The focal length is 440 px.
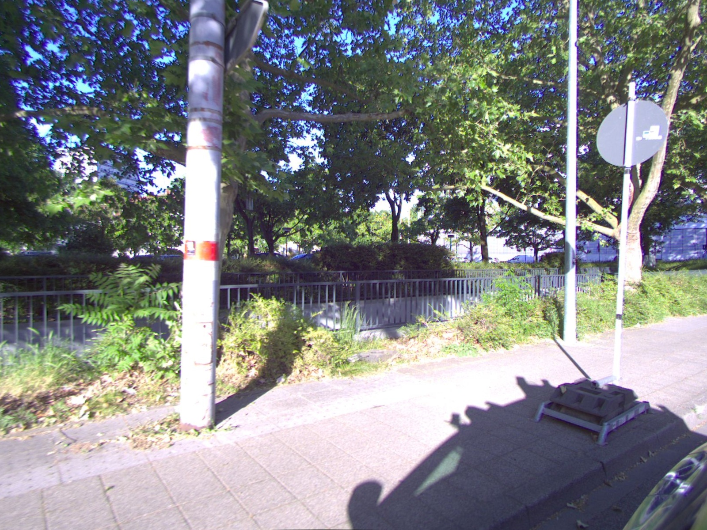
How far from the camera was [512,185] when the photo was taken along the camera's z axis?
2887 cm

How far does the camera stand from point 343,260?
547 inches

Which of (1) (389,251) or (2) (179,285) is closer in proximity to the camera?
(2) (179,285)

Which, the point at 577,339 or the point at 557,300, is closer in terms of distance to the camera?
the point at 577,339

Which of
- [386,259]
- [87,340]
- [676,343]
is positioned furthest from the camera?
[386,259]

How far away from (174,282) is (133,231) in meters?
2.00

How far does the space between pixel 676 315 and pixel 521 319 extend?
19.0 ft

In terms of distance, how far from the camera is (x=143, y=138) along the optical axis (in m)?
4.48

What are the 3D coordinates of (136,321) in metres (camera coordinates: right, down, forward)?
(-2.21, 0.55, 4.33)

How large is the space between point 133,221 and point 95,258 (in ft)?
185

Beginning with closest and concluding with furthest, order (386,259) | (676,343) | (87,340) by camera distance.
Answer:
(676,343)
(87,340)
(386,259)

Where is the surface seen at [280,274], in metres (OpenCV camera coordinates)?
(-2.14, 0.25, 12.68)

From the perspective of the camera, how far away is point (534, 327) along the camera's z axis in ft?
26.1

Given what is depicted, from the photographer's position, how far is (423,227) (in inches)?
1476

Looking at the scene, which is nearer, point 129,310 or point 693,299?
point 129,310

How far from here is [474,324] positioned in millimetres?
7219

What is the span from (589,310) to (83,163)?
36.9ft

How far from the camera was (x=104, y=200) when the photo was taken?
470 centimetres

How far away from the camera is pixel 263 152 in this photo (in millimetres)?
4674

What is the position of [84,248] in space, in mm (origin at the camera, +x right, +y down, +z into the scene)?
(-5972, -344, 9352)

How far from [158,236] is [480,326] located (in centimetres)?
5209

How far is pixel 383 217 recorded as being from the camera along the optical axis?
47.4m

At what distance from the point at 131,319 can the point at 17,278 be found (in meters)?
6.43
